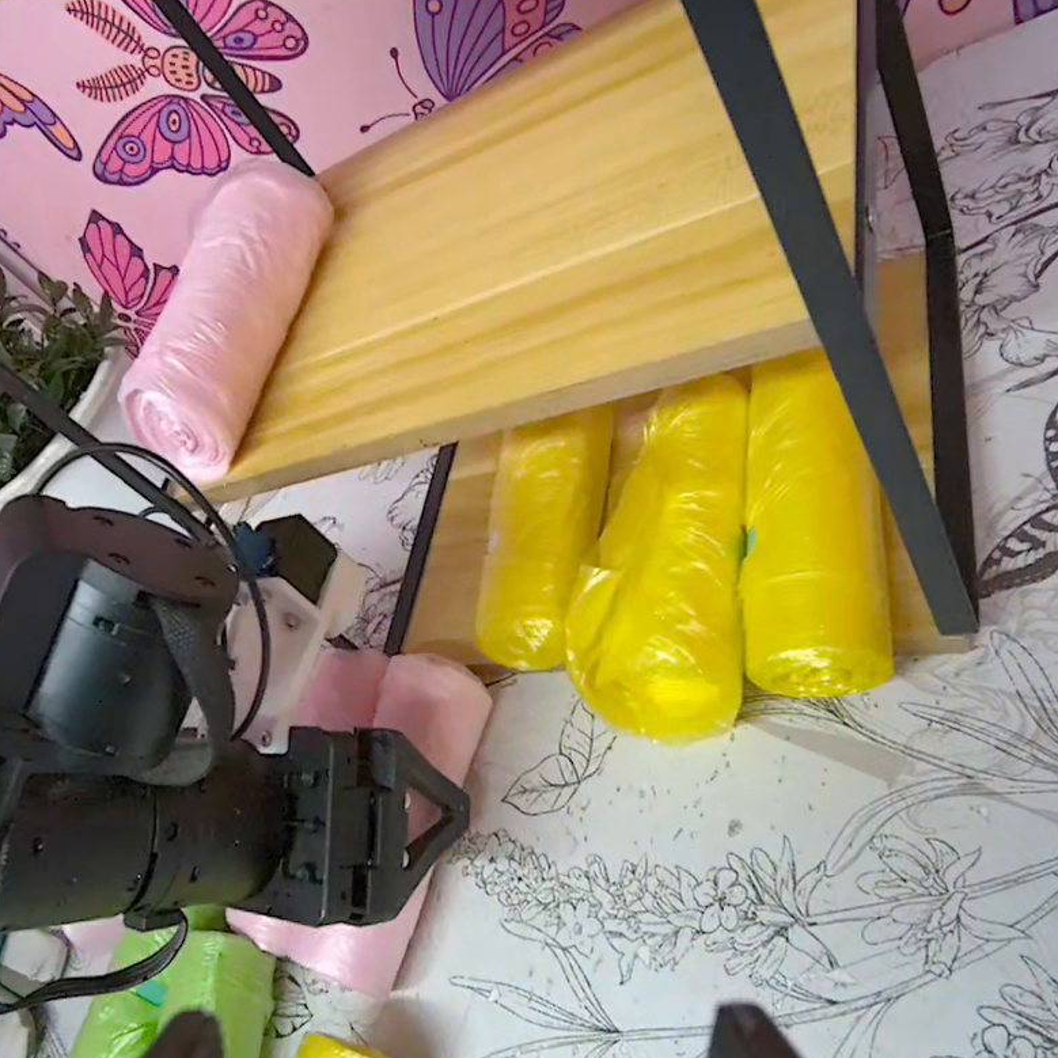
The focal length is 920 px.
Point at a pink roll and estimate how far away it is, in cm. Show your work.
Position in the image: (243, 276)
Edge pixels: (163, 451), (290, 169)
Span in pixels = √((290 − 163)² + (451 − 169)²) = 309 px
Actual span ≈ 13.3 cm
Depth = focal length × actual span / span in pixels = 920 × 13.3 / 309 = 39.6 cm
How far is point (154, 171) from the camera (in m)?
0.763
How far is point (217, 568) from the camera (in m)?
0.287
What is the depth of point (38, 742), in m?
0.259
